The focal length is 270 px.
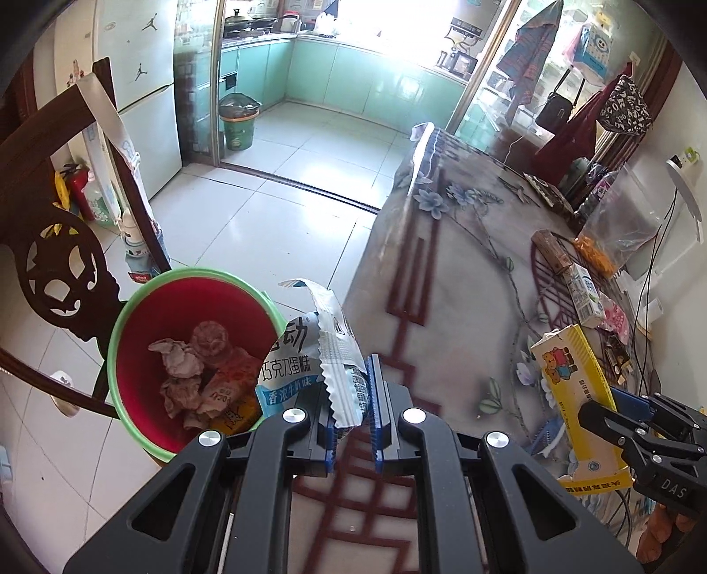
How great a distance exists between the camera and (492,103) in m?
0.815

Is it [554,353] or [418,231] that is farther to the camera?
[418,231]

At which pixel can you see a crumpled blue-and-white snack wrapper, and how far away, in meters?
(325, 362), 0.088 meters

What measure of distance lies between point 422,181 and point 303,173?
1.335m

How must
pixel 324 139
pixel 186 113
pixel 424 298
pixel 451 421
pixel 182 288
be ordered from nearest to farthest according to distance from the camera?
1. pixel 451 421
2. pixel 424 298
3. pixel 182 288
4. pixel 186 113
5. pixel 324 139

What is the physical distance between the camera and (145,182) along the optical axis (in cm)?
107.2

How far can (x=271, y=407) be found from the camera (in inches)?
4.23

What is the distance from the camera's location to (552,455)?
215mm

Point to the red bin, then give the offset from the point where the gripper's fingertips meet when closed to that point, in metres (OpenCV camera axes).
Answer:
[133,309], offset (-0.286, -0.019, 0.135)

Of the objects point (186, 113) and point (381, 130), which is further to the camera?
point (381, 130)

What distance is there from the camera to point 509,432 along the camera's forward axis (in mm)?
222

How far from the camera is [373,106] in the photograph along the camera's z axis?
2.104 meters

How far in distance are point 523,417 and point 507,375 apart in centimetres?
5.2

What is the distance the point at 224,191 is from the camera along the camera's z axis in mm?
1320

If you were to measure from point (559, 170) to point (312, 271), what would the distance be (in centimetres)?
122.5

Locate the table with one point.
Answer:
(464, 283)

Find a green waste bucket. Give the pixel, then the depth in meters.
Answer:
(239, 124), 1.391 meters

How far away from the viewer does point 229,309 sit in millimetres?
353

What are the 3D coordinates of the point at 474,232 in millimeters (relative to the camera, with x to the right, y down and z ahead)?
(181, -98, 373)

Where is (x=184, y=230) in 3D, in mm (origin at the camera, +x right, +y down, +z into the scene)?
(-843, -334, 1131)

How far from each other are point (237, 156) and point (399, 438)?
1.917m
